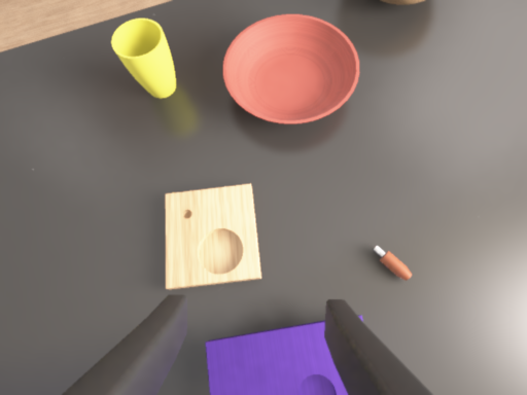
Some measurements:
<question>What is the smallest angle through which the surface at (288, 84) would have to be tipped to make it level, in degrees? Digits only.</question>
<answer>0</answer>
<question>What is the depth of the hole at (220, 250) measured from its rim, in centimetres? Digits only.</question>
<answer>0.8</answer>
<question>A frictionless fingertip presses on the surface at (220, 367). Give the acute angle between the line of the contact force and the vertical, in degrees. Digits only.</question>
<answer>0</answer>
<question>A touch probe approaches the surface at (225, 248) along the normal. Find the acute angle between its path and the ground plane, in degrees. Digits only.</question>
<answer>90</answer>
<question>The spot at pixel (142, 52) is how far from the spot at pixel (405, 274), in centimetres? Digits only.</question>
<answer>33.4</answer>
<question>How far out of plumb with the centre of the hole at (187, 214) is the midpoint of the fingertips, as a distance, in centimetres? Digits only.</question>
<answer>11.5</answer>
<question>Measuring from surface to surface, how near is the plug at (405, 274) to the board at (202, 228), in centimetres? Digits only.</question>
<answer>10.1</answer>
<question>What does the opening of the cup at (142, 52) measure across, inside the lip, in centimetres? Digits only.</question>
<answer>4.5</answer>
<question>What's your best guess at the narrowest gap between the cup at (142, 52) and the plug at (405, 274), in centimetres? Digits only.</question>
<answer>26.1</answer>
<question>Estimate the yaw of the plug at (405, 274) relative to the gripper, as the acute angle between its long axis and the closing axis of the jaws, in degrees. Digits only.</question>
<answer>44</answer>
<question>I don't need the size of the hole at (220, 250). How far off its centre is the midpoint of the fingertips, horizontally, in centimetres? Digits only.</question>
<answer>6.8</answer>
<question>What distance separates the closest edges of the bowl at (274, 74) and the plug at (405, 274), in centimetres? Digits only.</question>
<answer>12.8</answer>
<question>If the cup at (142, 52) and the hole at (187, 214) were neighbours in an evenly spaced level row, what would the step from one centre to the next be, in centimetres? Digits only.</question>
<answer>16.0</answer>
